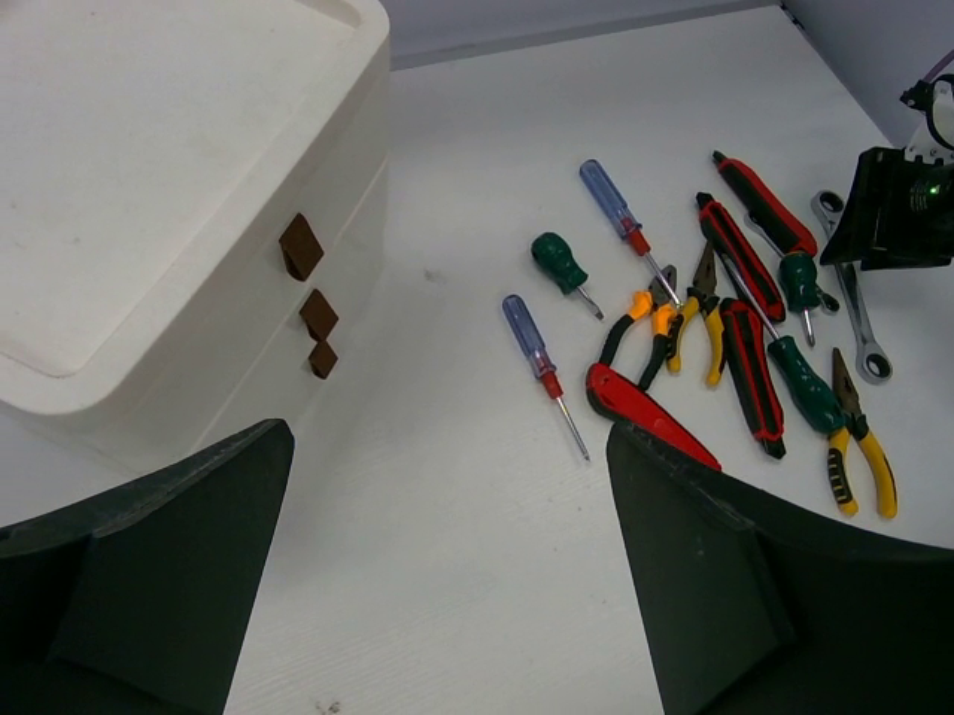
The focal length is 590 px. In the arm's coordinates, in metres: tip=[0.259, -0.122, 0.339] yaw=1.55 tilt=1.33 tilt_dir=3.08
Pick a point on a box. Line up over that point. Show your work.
Box: at (164, 224)
Spot straight below the gripper: (396, 571)
Offset right in the image ~ -0.119 m
Offset up in the image ~ 0.117 m
Image right, in the arm's axes = (cos(yaw), sin(yaw)) = (cos(1.55), sin(1.55)) = (0.021, 1.000)
Image up, in the arm's axes = (-sin(yaw), cos(yaw)) = (-1.000, 0.021)
Move = offset right * image right + offset up * image up = -0.119 * (0.021, 1.000) + 0.117 * (-1.000, 0.021) = (-0.119, -0.117) m
Goal = tip + move = (0.259, -0.122) + (-0.119, -0.117) = (0.140, -0.239) m
Length of the move = sqrt((-0.119)**2 + (-0.117)**2) = 0.167 m
Lined up to begin with (within 0.02 m)? 0.167 >= 0.02, so no
